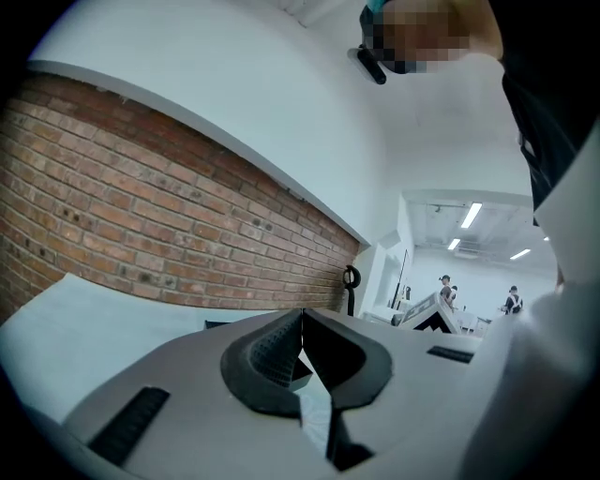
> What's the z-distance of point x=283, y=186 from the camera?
0.716 metres
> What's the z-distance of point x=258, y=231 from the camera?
0.655 metres
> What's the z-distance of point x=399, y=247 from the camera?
2.375 metres
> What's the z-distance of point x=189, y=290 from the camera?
0.465 metres
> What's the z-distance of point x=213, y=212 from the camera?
0.506 metres
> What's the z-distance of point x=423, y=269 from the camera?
4.773 metres
